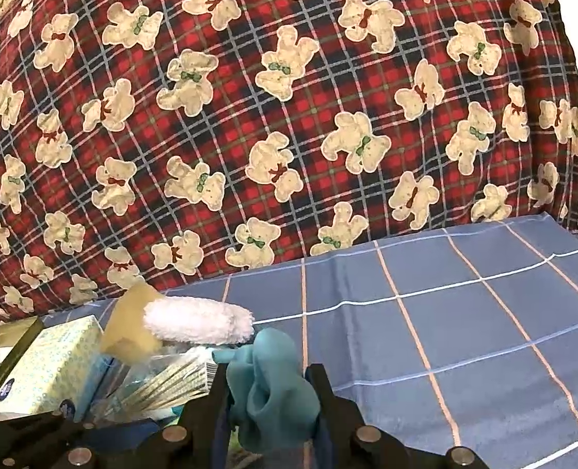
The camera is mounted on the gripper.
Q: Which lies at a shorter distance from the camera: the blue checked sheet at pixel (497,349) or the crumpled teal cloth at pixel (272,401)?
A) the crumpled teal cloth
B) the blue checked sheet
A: A
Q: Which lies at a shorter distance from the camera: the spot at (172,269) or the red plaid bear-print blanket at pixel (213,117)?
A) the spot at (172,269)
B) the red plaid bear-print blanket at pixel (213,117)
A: B
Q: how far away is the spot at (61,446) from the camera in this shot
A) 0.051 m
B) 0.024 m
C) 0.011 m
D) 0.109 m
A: D
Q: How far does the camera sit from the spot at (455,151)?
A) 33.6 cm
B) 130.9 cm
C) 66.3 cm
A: A
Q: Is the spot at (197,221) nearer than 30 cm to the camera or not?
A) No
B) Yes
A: A
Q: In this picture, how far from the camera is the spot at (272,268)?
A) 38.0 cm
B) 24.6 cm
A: A
